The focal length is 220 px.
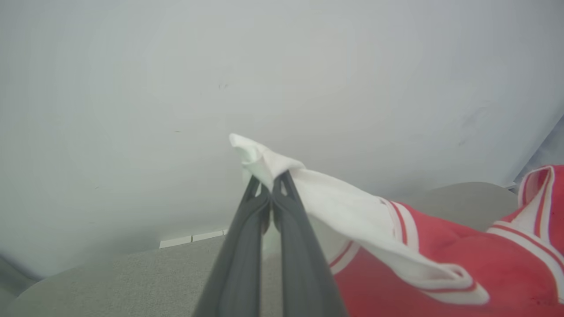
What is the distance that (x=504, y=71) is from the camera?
0.549 m

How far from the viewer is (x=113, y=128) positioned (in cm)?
43.6

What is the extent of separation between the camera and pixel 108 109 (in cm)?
41.3

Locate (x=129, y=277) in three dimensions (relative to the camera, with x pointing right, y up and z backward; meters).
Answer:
(-0.245, -0.205, -0.338)

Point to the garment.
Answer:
[353,211]

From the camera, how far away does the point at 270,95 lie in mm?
460

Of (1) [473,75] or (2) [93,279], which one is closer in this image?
(2) [93,279]

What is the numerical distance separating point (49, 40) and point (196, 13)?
251 mm

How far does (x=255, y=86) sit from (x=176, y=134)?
0.201 metres

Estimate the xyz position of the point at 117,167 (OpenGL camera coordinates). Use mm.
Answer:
(-373, -39, -484)

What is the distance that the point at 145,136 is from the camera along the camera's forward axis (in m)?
0.457

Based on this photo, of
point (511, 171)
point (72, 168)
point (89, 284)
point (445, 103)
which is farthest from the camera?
point (511, 171)

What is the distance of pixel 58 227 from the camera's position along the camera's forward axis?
1.738ft

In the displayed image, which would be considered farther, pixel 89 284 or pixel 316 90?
pixel 316 90

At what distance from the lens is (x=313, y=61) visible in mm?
440

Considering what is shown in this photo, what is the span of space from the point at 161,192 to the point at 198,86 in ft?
0.978

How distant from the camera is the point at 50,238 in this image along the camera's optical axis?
1.721 ft

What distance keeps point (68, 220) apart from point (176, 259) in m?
0.410
